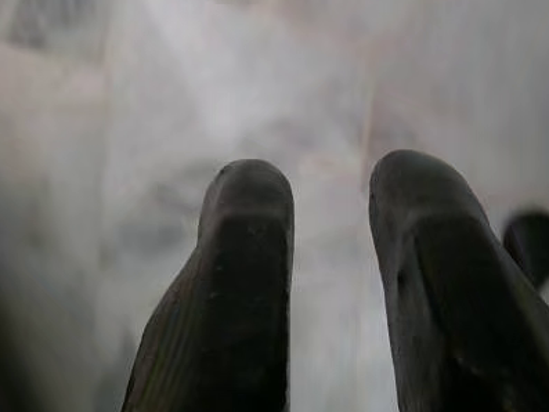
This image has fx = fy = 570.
i need the depth for pixel 250,71
Around 67.1 cm
What's the distance to pixel 524,35 from the camera position?
Around 59.9 cm
Pixel 347,25 to pixel 524,35, how far?
Around 19.6 cm
